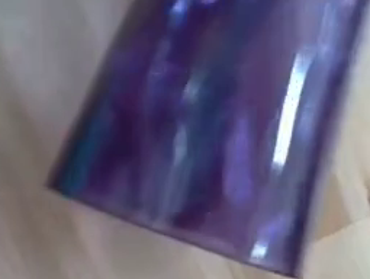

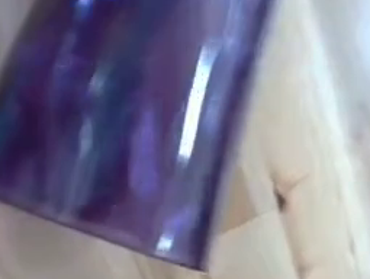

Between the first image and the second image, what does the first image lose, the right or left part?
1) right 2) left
1
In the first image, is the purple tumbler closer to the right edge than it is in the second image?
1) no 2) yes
2
